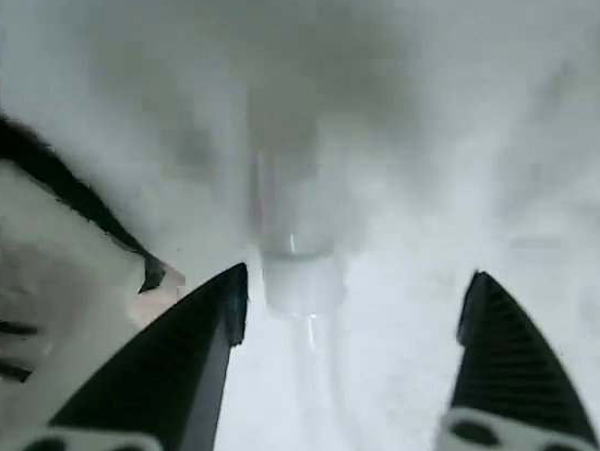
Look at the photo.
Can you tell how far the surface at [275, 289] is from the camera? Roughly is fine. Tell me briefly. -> About 17 centimetres from the camera.
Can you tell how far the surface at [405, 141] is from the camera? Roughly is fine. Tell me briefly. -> About 14 centimetres from the camera.
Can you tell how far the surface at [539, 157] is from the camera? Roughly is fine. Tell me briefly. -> About 14 centimetres from the camera.
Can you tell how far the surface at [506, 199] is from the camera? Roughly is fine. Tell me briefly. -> About 15 centimetres from the camera.
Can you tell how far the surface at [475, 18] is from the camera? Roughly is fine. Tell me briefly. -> About 12 centimetres from the camera.
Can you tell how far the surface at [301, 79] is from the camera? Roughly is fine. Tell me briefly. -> About 14 centimetres from the camera.
